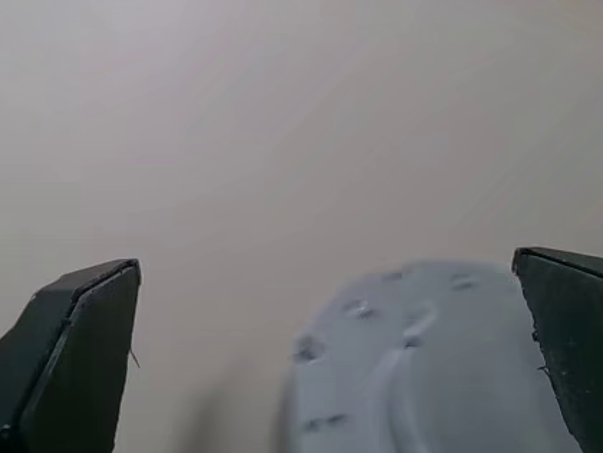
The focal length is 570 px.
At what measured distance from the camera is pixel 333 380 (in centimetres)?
12.2

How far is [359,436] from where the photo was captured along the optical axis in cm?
11.3

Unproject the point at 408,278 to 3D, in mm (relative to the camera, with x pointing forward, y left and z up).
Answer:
(145, -27, -13)

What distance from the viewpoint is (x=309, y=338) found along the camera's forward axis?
0.423ft

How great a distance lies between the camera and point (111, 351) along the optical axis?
8.5 cm

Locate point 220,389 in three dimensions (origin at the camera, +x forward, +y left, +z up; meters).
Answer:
(0.128, 0.018, -0.037)

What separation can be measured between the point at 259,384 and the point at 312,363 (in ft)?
0.049

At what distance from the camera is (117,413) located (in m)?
0.085

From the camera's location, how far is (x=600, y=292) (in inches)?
3.26

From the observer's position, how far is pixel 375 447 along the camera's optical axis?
11.1 cm

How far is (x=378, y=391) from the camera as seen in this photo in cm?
12.0

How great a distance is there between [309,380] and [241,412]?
17mm

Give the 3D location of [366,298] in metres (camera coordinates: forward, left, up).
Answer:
(0.138, -0.015, -0.017)

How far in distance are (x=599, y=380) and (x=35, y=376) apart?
74 millimetres

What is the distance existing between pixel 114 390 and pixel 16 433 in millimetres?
27

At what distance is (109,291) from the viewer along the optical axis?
0.285ft
